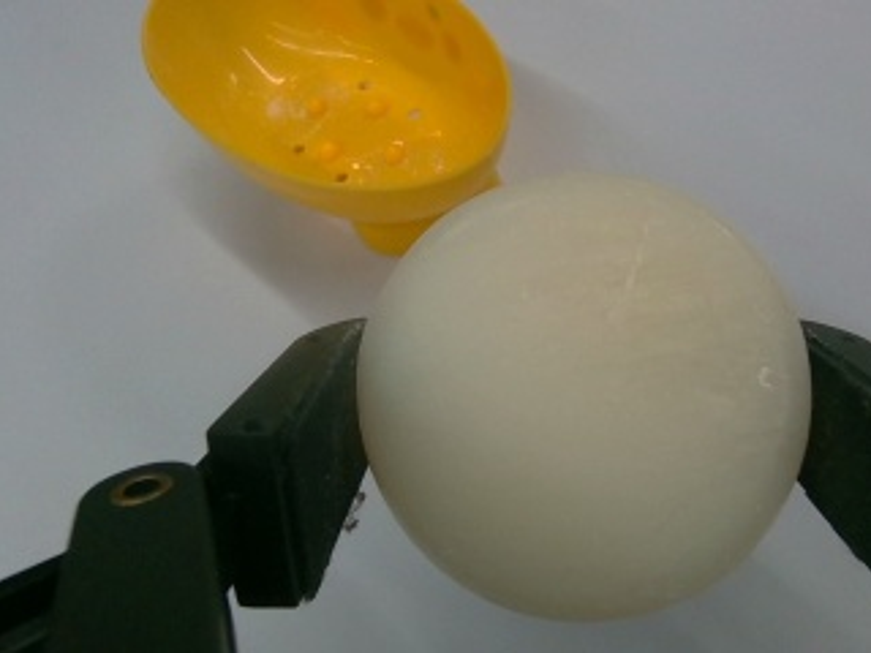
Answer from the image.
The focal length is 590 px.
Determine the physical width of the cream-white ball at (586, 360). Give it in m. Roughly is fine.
I'd say 0.06 m.
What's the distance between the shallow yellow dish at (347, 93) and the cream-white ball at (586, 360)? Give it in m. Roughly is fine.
Approximately 0.16 m.
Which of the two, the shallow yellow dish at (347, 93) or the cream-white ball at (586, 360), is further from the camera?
The shallow yellow dish is farther.
